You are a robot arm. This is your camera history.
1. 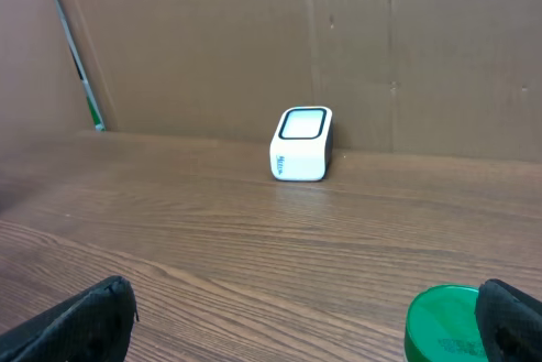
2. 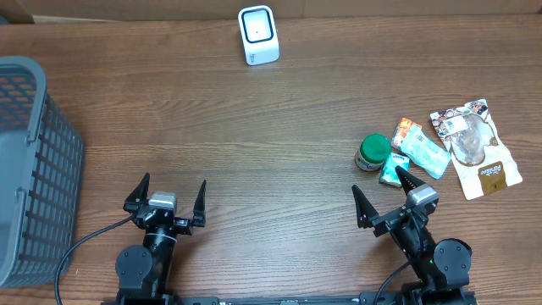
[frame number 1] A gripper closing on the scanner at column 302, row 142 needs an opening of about 0.10 m.
